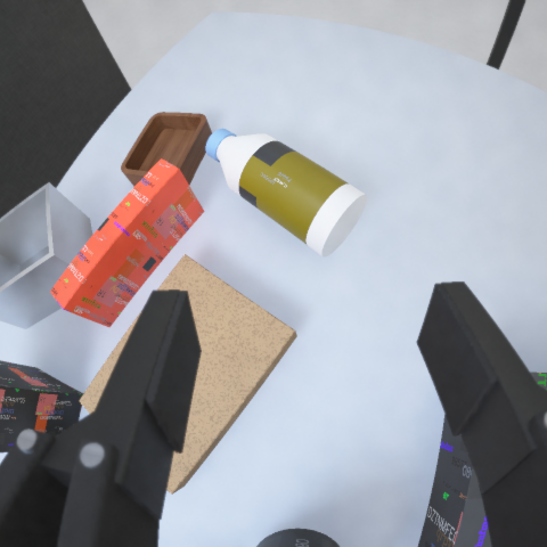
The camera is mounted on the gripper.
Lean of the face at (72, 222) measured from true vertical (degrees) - 0 deg
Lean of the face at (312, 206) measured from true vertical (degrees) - 61 deg
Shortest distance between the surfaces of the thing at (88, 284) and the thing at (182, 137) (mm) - 13 mm
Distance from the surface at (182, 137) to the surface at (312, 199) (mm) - 190 mm
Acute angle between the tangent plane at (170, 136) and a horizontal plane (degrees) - 0 deg
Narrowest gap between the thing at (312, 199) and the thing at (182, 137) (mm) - 20 mm
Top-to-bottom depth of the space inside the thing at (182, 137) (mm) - 22 mm
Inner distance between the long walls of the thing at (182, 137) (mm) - 60 mm
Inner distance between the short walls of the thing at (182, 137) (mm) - 75 mm
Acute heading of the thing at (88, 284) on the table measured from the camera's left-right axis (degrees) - 52 deg
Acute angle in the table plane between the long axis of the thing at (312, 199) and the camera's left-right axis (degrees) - 42 deg
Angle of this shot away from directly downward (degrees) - 21 deg
